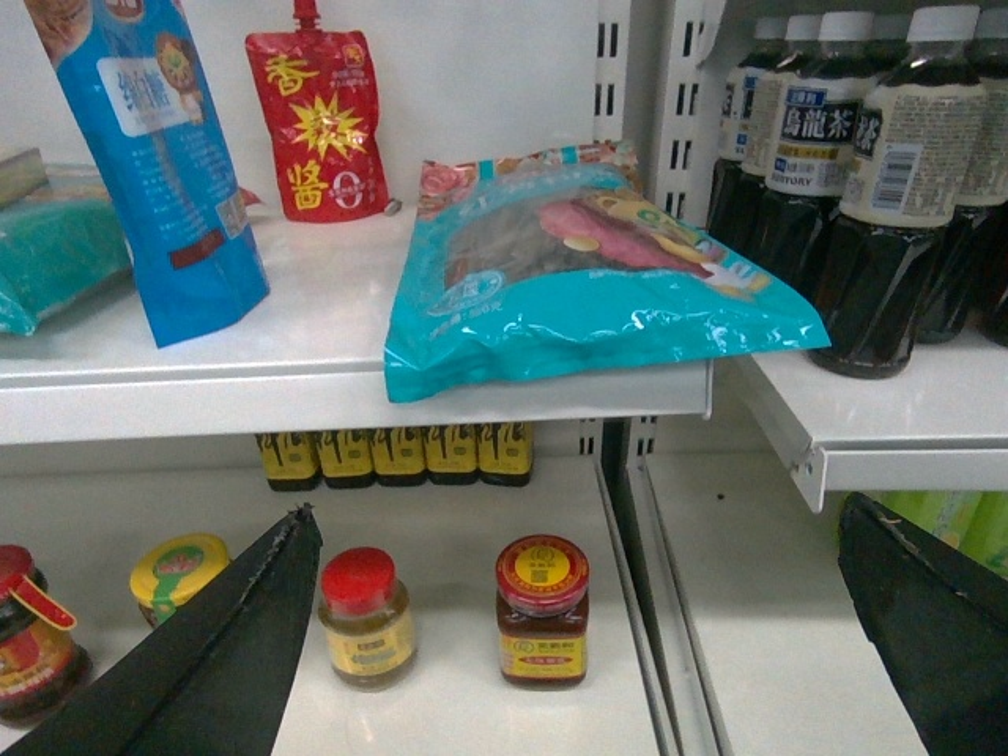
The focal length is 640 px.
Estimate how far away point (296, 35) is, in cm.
49.9
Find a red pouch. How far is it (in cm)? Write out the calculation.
Pixel: (312, 74)
Edges: (266, 123), (377, 97)
Span in the image = sqrt((377 - 266)^2 + (123 - 97)^2) = 114 px
True span: about 9.4 cm
Depth = focal length * true span / span in the image = 640 * 9.4 / 114 = 52.8 cm
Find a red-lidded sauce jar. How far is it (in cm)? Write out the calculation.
Pixel: (541, 570)
Edges: (542, 534), (542, 685)
Span in the image = 685 - 534 = 151 px
True span: about 11.7 cm
Depth = focal length * true span / span in the image = 640 * 11.7 / 151 = 49.6 cm
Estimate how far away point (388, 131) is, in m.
0.58
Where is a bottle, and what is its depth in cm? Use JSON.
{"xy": [919, 122], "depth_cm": 33.9}
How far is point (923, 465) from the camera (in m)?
0.35
